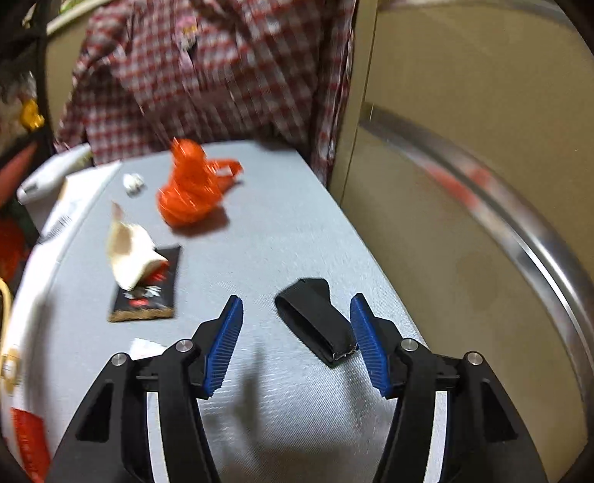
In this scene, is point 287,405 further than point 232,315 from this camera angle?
Yes

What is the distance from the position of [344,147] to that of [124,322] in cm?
36.5

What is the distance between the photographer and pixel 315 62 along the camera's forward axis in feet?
1.046

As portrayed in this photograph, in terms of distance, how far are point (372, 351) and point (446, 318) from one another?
136 millimetres

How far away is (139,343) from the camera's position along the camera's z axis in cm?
15.0

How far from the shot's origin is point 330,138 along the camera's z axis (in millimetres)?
375

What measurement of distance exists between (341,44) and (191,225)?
1.147ft

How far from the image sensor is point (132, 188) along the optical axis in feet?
0.982

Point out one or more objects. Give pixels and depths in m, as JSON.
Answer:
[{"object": "grey table", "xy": [281, 237], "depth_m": 0.262}, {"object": "dark snack packet", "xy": [148, 289], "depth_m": 0.184}]

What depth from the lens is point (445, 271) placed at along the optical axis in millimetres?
173

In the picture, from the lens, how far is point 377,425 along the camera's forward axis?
0.123 meters

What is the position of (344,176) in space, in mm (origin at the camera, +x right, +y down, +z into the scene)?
(75, -104, 360)

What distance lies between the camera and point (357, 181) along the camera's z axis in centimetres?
32.1

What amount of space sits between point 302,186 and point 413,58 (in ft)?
0.790

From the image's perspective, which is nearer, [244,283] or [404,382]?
[404,382]

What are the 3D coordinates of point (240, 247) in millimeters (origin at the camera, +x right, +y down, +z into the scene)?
(-60, 6, 245)

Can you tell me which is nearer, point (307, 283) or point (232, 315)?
point (232, 315)

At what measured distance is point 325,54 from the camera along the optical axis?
1.013 ft
